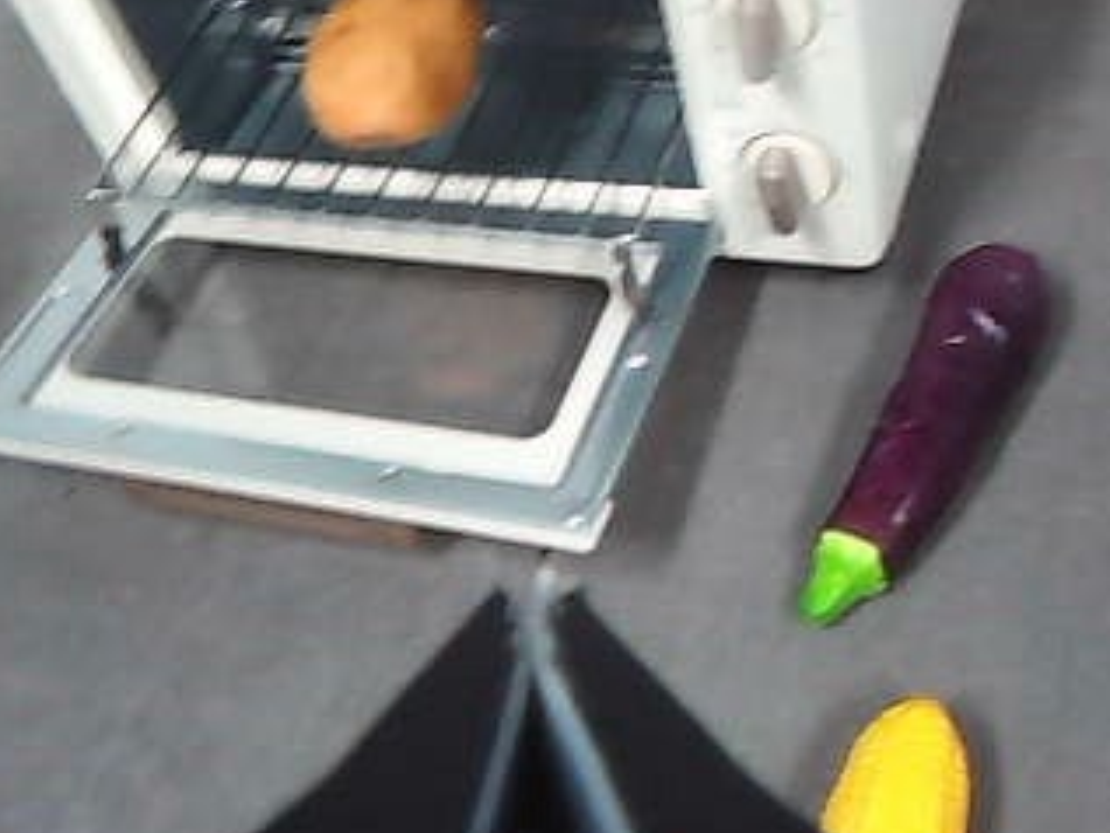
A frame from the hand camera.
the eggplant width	3.7 centimeters
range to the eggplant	57.0 centimeters
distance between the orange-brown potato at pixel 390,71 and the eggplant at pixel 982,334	24.5 centimeters
